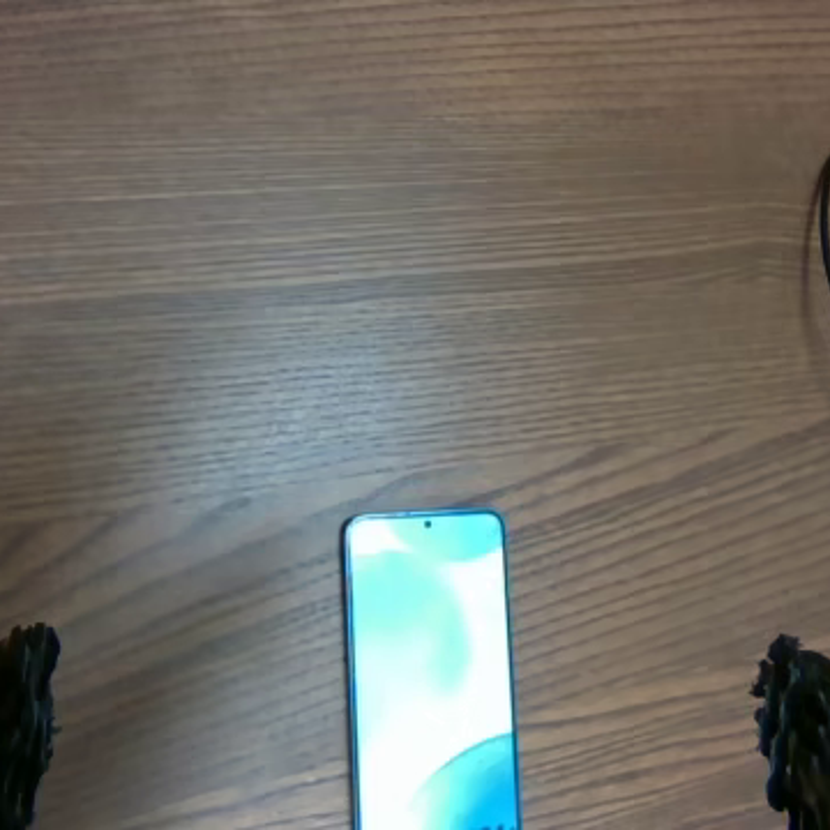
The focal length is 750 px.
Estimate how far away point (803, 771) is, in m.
0.088
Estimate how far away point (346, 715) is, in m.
0.326
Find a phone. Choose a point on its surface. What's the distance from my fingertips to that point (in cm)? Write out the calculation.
Where the fingertips would meet: at (406, 682), depth ≈ 9.5 cm
Phone: at (436, 759), depth ≈ 32.8 cm
Ahead = object depth - fingertip depth = 32.8 - 9.5 = 23.3 cm
Right of the fingertips ≈ 1.1 cm
Down from the fingertips ≈ 11.7 cm
Total distance = √(ahead² + right² + down²) = √(23.3² + 1.1² + 11.7²) = 26.1 cm
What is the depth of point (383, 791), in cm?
32.0
